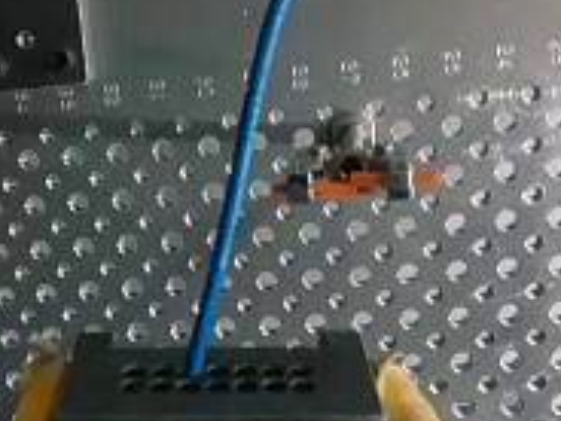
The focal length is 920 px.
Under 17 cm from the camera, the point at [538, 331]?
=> no
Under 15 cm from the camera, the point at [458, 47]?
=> no
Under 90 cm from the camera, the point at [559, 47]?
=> yes
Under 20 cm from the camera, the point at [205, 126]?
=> no
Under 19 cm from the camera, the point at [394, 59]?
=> no
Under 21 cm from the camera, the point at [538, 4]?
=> no
